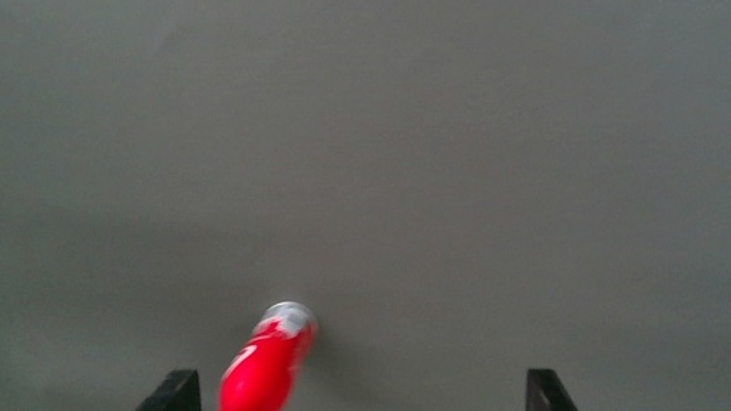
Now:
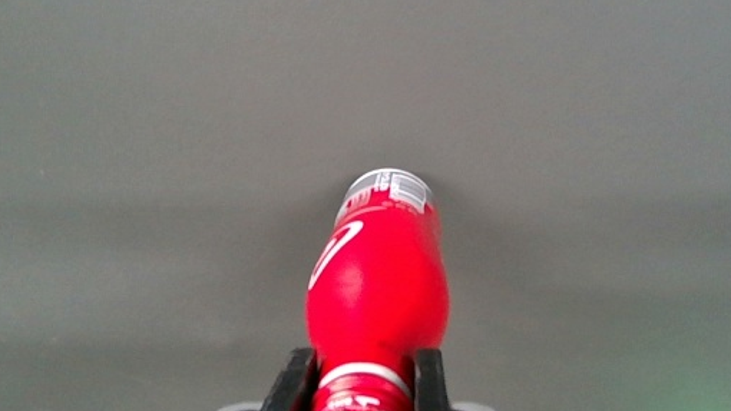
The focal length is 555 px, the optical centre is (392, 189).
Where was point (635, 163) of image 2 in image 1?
[432, 329]
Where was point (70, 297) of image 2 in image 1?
[97, 376]
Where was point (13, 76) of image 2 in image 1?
[82, 251]
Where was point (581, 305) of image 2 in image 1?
[405, 409]
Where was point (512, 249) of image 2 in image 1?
[361, 372]
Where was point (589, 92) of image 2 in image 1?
[403, 288]
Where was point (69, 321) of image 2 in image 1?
[94, 390]
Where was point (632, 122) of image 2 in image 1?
[429, 306]
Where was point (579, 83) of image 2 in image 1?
[397, 283]
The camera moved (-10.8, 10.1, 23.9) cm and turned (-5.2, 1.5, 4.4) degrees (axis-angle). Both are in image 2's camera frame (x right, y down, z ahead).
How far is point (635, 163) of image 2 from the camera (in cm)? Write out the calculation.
In image 1: (432, 329)
Lens distortion: small
Corrected for the turn = (432, 329) rotated by (5.2, -1.5, -4.4) degrees = (425, 273)
Parallax in x = 425 - 635 = -210 px
Pixels from centre = 425 - 392 = 33 px
Depth = (focal length * move right - pixels from centre * move ahead) / parallax = (555 * (-10.8) - 33 * 23.9) / (-210) = (-5994 - 788.7) / (-210) = -6782.7 / (-210) = 32.3 cm
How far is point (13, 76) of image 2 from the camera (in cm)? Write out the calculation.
In image 1: (82, 251)
Lens distortion: small
Corrected for the turn = (82, 251) rotated by (5.2, -1.5, -4.4) degrees = (69, 225)
Parallax in y = 225 - 76 = 149 px
Pixels from centre = 225 - 189 = 36 px
Depth = (focal length * move down - pixels from centre * move ahead) / parallax = (555 * 10.1 - 36 * 23.9) / 149 = (5605.5 - 860.4) / 149 = 4745.1 / 149 = 31.8 cm
